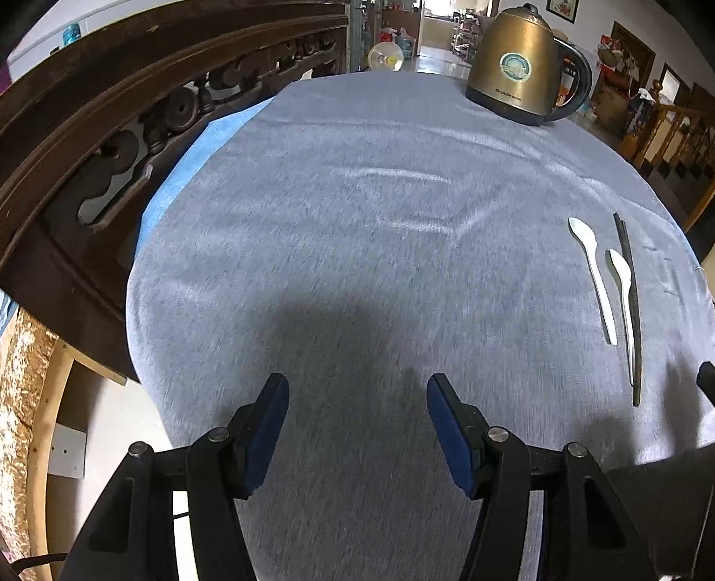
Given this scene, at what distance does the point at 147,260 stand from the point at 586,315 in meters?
0.345

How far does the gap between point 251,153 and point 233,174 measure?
0.037 metres

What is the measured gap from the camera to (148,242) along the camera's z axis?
0.188 metres

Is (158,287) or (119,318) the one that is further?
(119,318)

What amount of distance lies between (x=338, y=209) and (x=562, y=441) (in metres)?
0.224

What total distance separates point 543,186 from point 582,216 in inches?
2.19

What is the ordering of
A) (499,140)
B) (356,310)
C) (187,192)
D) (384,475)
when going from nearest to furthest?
(384,475) → (356,310) → (187,192) → (499,140)

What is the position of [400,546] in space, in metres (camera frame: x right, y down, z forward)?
(0.022, 0.124, 0.097)

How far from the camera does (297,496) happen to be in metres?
0.111

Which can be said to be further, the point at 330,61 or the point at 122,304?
the point at 330,61

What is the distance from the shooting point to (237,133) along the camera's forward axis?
0.283 meters

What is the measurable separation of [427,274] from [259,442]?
143 millimetres

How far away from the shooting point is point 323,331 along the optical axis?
16.0 cm

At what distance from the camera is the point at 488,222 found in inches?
8.44

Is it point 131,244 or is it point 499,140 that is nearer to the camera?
point 131,244

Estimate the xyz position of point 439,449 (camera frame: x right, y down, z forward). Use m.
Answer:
(0.042, 0.080, 0.126)

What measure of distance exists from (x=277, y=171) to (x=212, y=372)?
0.185m

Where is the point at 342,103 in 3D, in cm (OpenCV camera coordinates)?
(-2.1, -26.0, 33.8)

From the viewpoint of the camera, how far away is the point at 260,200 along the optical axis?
219 millimetres

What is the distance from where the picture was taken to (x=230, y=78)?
0.294 metres

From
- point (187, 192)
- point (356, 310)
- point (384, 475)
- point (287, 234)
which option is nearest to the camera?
point (384, 475)

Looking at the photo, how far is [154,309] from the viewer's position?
161mm

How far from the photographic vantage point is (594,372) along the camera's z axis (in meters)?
0.144
